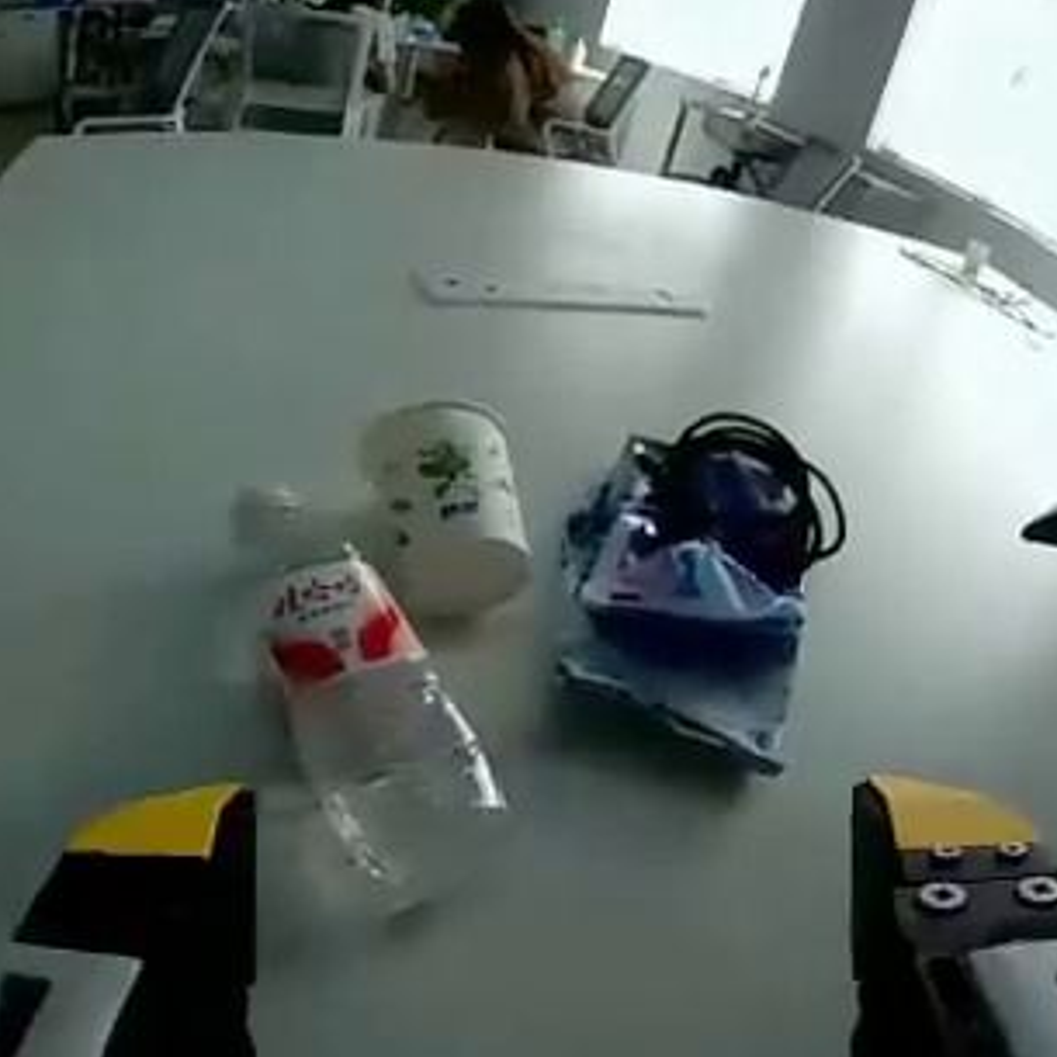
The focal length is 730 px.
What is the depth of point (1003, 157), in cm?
223.1
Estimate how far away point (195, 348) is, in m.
0.435
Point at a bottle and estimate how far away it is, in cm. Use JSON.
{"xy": [389, 757], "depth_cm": 20.5}
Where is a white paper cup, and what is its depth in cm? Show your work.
Pixel: (438, 455)
Opposite edges: (423, 403), (459, 615)
Size in pixels = √((459 − 423)² + (615 − 403)²) = 215 px
Real size ≈ 9.5 cm
Depth = focal length × real size / size in pixels = 730 × 9.5 / 215 = 32.3 cm
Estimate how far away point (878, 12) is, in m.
2.433
